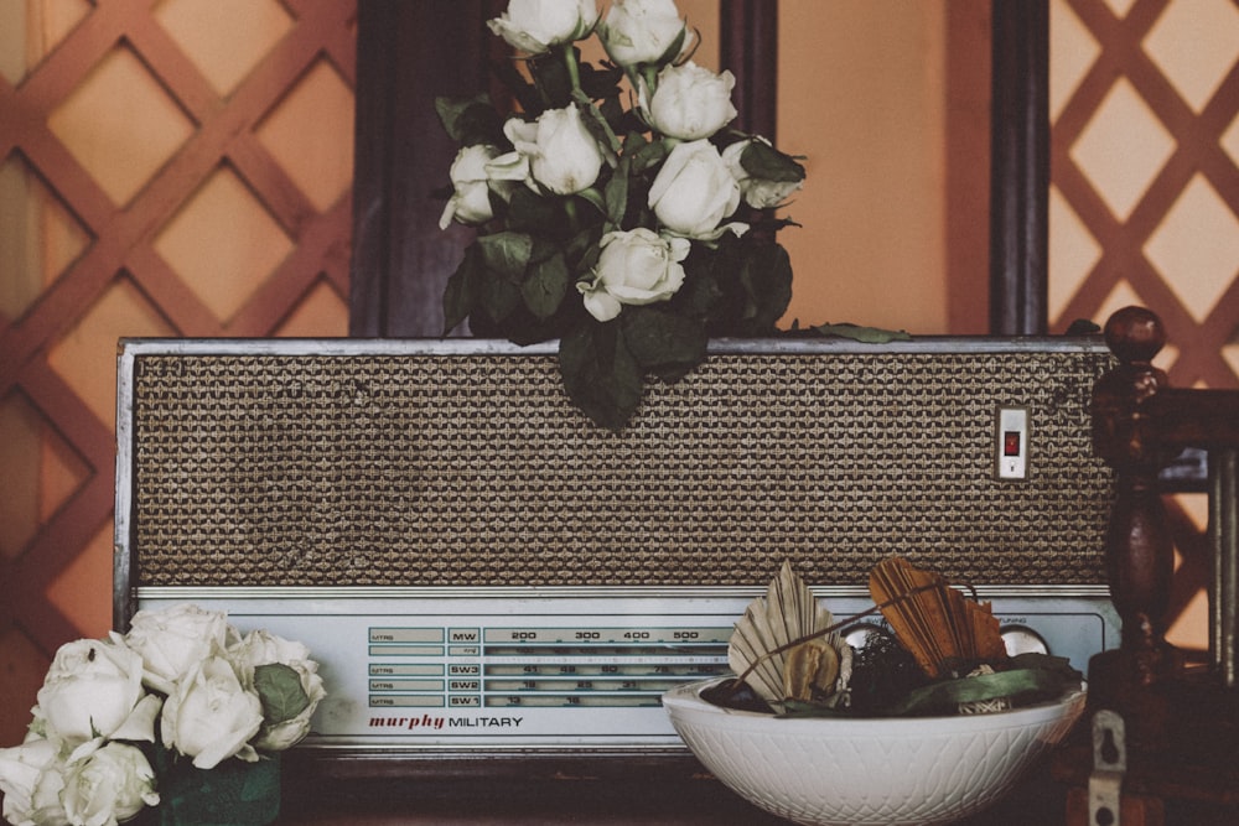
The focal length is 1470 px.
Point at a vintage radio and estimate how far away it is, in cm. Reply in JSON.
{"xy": [584, 517], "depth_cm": 89.7}
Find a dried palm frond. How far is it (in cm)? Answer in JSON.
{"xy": [788, 643], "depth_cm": 79.2}
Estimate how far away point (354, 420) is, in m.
0.900
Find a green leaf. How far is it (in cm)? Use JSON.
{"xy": [983, 690], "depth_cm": 74.6}
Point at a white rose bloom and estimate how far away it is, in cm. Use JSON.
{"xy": [289, 658], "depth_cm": 83.7}
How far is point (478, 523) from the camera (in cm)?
90.1
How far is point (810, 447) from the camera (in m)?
0.898
